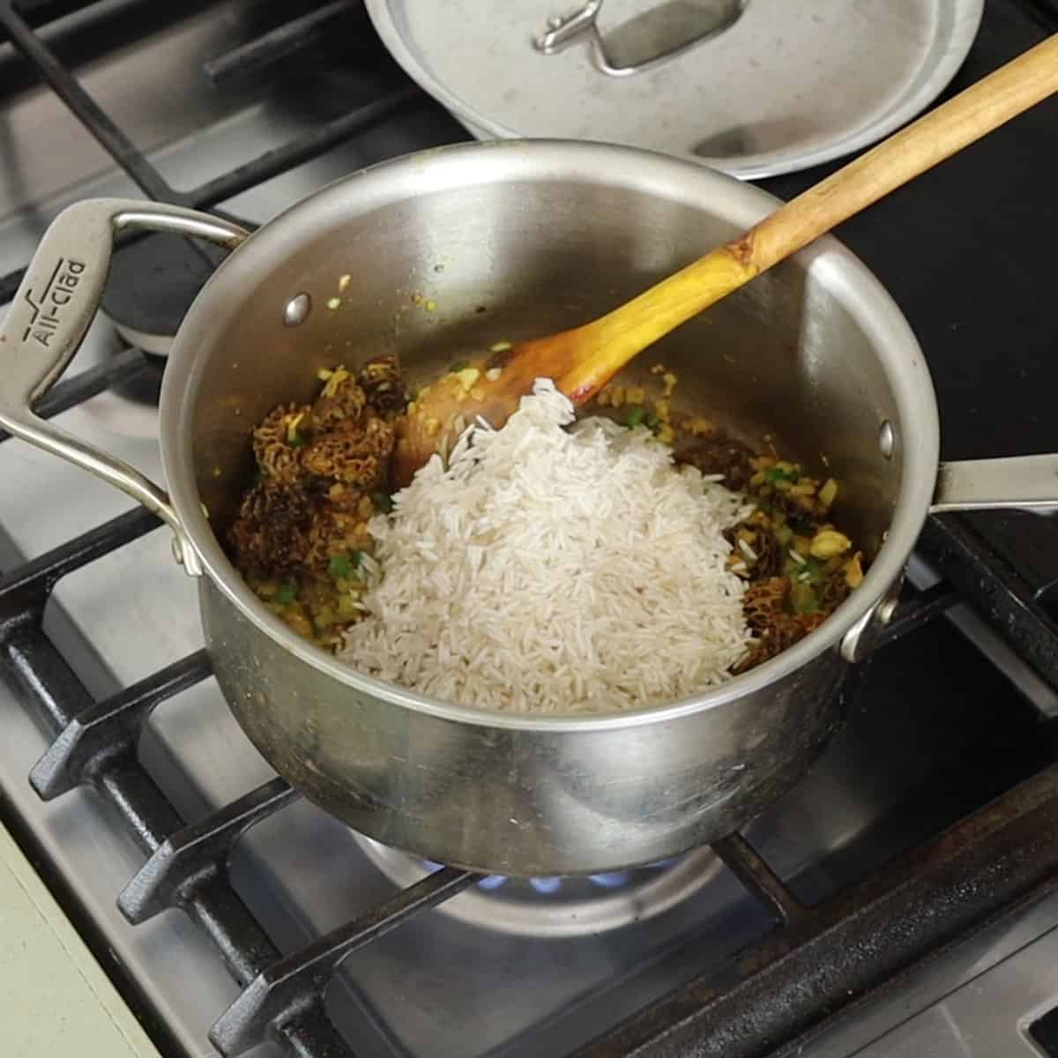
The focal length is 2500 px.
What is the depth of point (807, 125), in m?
0.886
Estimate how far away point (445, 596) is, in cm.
73.8
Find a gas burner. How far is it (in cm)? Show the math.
Pixel: (560, 892)
Edges: (366, 853), (712, 879)
Span in pixels = √((712 − 366)² + (879 − 853)²) = 347 px
Real span ≈ 10.0 cm
Depth = focal length × real span / span in pixels = 2500 × 10.0 / 347 = 72.0 cm
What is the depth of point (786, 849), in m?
0.733
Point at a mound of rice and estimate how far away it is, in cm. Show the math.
Pixel: (552, 570)
Edges: (371, 583), (726, 557)
Span in pixels = √((726 − 371)² + (583 − 557)²) = 356 px
Real span ≈ 10.6 cm
Depth = focal length × real span / span in pixels = 2500 × 10.6 / 356 = 74.4 cm
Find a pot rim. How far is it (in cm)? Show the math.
Pixel: (589, 171)
Edges: (171, 351), (938, 430)
Span in pixels = √((938 − 171)² + (430 − 351)²) = 771 px
Real span ≈ 22.0 cm
Depth = focal length × real span / span in pixels = 2500 × 22.0 / 771 = 71.3 cm
